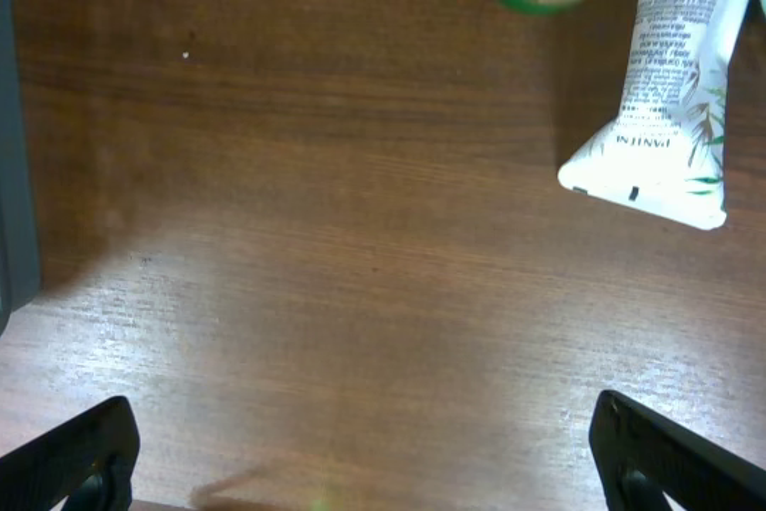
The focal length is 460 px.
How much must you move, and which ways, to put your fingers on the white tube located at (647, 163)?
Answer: 12.6cm right, 2.0cm up, 13.1cm forward.
